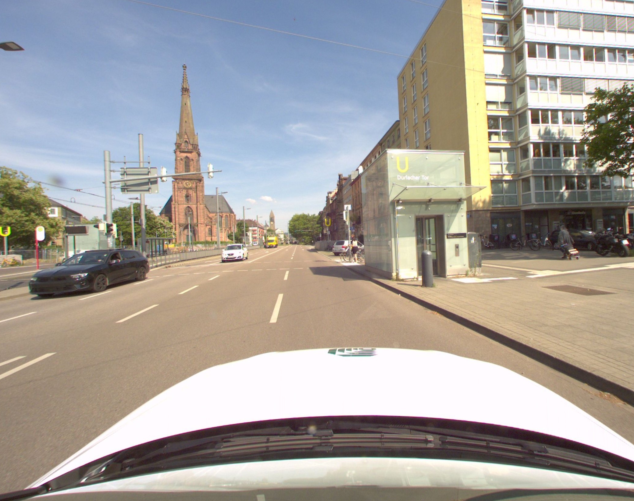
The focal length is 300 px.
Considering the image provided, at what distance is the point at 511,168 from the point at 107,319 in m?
27.8

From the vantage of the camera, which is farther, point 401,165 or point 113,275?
point 113,275

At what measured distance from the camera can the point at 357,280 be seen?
10.4 m

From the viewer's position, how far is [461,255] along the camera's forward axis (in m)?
9.70

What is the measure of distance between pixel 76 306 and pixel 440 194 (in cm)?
1089

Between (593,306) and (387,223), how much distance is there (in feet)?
18.8

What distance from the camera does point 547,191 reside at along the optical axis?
2177 centimetres

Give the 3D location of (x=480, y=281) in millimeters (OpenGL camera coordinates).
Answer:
(4954, -931, -8477)

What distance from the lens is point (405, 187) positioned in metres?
9.42

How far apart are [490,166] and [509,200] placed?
332 cm

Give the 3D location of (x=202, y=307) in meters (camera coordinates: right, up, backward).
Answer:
(-2.61, -1.30, -7.32)

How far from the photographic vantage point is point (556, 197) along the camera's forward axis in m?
21.8

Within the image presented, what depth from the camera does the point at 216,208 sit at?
40.9 m

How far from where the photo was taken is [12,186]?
72.2m

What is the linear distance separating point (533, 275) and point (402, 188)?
203 inches

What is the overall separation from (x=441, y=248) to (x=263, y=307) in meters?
6.31

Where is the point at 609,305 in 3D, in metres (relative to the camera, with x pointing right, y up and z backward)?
(5.41, -1.02, -4.95)

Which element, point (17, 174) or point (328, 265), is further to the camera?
point (17, 174)

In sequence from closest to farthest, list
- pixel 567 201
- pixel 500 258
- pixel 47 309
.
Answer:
pixel 47 309, pixel 500 258, pixel 567 201

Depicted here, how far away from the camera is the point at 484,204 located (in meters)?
22.9

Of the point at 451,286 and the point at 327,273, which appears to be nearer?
the point at 451,286

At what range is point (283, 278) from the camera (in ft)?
38.6

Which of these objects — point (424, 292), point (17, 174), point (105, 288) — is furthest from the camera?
point (17, 174)
